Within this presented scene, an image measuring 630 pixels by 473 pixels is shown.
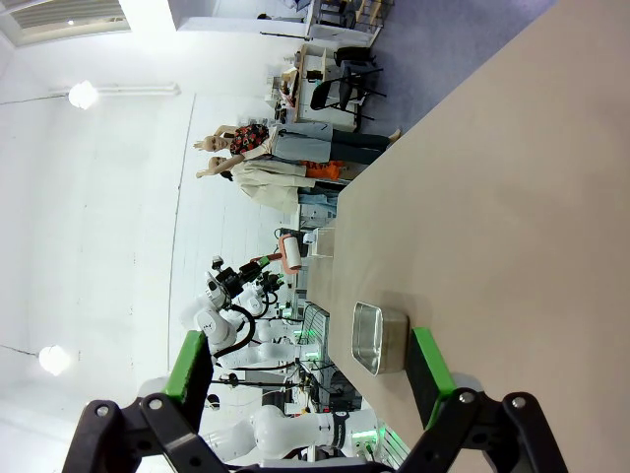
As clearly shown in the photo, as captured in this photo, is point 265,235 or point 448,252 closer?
point 448,252

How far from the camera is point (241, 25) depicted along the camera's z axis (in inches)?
128.83

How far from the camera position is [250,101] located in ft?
14.156

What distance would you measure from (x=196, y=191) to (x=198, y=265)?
868 millimetres

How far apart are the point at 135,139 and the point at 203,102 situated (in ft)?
3.237

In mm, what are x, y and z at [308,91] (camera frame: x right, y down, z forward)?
(-84, -1696, 3698)

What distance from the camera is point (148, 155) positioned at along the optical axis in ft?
12.912

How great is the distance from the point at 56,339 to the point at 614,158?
4829 millimetres

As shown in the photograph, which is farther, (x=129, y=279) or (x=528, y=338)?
(x=129, y=279)

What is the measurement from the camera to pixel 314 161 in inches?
118.36

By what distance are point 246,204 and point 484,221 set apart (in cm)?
384.3

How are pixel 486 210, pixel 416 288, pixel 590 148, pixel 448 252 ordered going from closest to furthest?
pixel 590 148 → pixel 486 210 → pixel 448 252 → pixel 416 288

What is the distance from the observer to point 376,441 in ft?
3.285

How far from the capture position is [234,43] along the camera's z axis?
3436mm

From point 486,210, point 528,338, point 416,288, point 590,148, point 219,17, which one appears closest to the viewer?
point 590,148

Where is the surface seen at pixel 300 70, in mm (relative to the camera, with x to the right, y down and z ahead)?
(-167, -1884, 3548)

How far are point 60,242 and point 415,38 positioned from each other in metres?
4.437

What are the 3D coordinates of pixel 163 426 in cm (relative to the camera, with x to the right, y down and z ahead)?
(-4.1, 4.9, 8.2)

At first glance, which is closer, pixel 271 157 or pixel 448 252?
pixel 448 252

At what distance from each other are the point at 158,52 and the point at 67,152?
5.755 feet

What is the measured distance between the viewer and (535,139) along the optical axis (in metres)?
0.326

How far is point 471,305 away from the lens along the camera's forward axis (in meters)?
0.437

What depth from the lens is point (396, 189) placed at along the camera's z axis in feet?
2.415
